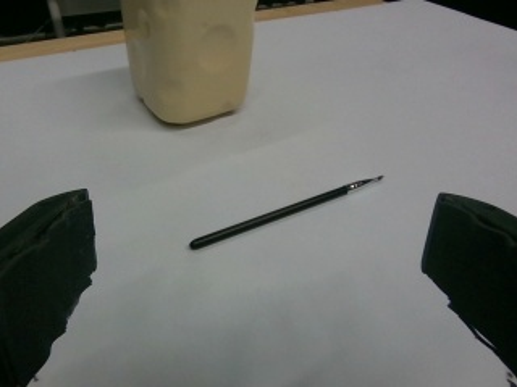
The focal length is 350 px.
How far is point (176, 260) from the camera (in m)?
0.195
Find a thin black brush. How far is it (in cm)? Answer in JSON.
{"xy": [285, 213], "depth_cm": 22.3}
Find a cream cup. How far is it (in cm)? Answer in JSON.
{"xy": [189, 57], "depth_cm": 24.2}
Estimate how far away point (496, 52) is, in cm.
45.9
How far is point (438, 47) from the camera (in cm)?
45.9
